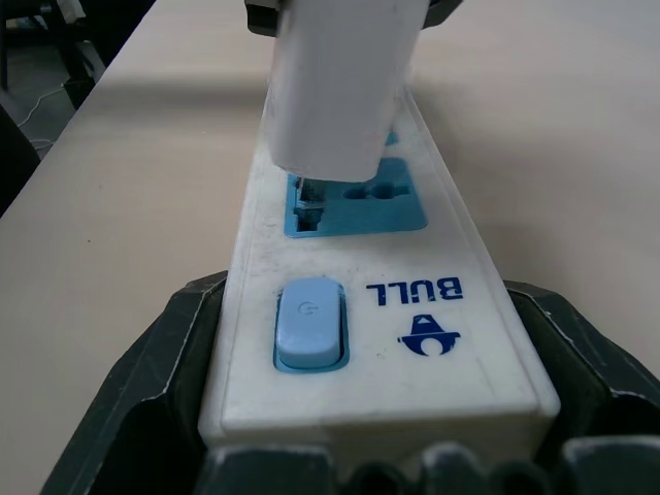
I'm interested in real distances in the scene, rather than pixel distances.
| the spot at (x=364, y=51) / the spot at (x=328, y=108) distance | 1.1 centimetres |
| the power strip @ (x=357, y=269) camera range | 8.1 centimetres |
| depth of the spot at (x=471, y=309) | 7.2 centimetres |
